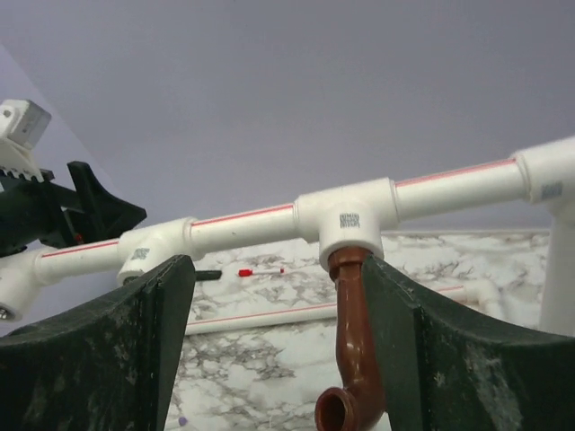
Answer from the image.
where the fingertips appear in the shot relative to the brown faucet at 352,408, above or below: Above.
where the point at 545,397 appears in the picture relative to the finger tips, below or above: Below.
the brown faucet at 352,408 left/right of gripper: Right.
